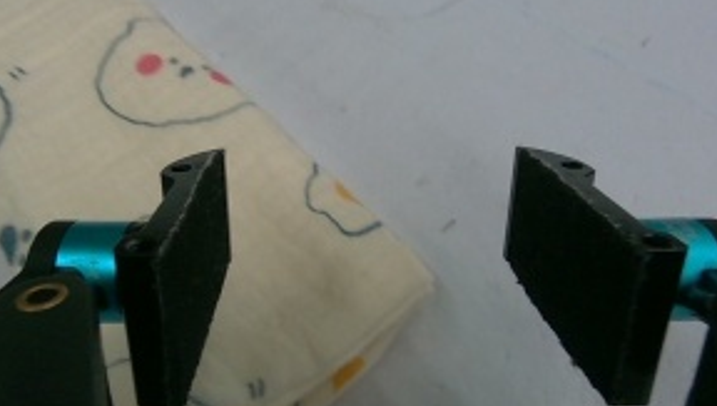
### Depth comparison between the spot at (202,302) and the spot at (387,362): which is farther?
the spot at (387,362)

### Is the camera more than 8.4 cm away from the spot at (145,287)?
no

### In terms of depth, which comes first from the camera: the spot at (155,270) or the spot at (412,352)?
the spot at (155,270)

